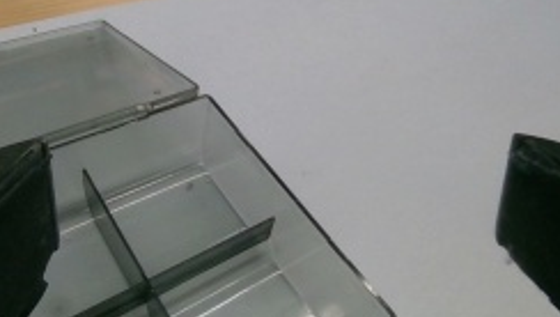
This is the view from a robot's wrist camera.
[INFO] additional distance the spot at [545, 76] beyond the spot at [430, 272]: 13.7 cm
[INFO] Euclidean distance the spot at [430, 272] to the spot at [545, 76]: 21.6 cm
[INFO] the spot at [414, 205] depth value: 27.0 cm
[INFO] nearer the camera, the spot at [372, 260] or the spot at [411, 17]: The spot at [372, 260]
[INFO] farther item, the spot at [265, 37] vs the spot at [363, 141]: The spot at [265, 37]
[INFO] distance from the spot at [265, 37] to the spot at [363, 141]: 10.3 cm
